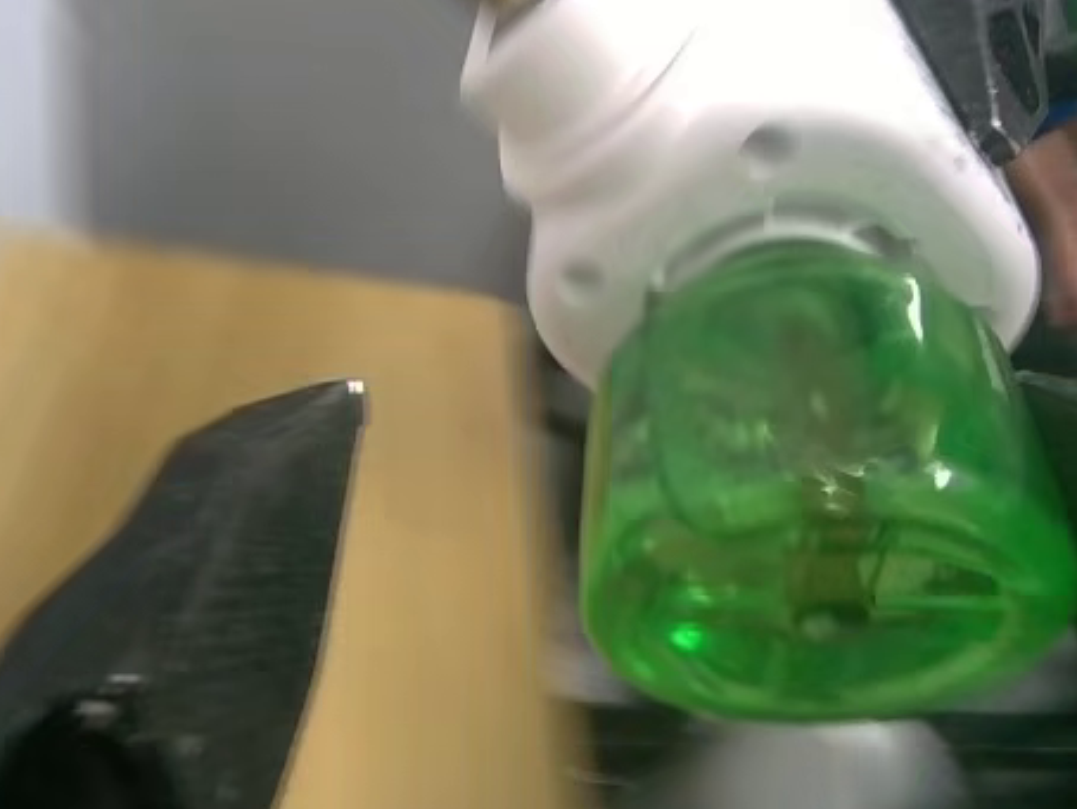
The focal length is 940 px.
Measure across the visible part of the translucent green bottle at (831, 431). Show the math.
True span ≈ 4.6 cm
Edges: (831, 245), (831, 717)
Span in pixels = 717 - 245 = 472 px
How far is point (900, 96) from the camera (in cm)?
9.6
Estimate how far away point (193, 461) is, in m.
0.075
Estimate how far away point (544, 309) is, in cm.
11.0
